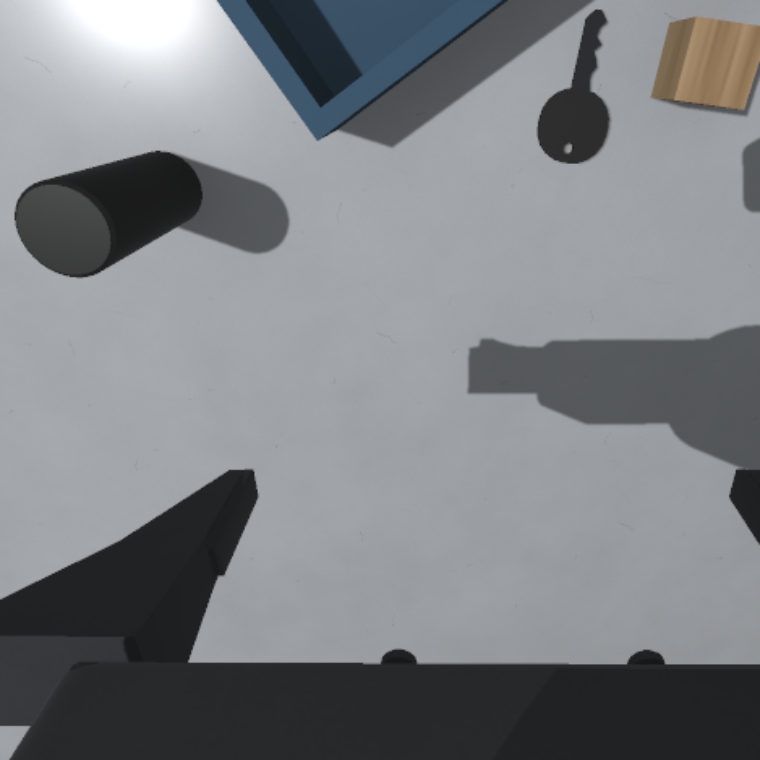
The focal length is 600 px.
What's the vertical misalignment between the gripper heading and the cylinder at (106, 211), seen in the wrist cam?
Looks like 48 mm up.
The gripper tips — how far from the key at (577, 106)?
That's about 158 mm.
What tool-frame translation puts the tip on the block at (708, 62)?
About 76 mm right, 86 mm up and 115 mm forward.
What vertical correction in the tool frame aligns the tool tip with the point at (261, 174)?
Offset is 46 mm up.
how far left or right do the fingers have to go to be in line with the cylinder at (106, 211)
Should be 108 mm left.
how far to the point at (355, 310) from the fingertips
That's about 145 mm.
What direction, left or right, puts the gripper in line with the point at (261, 174)?
My answer: left.
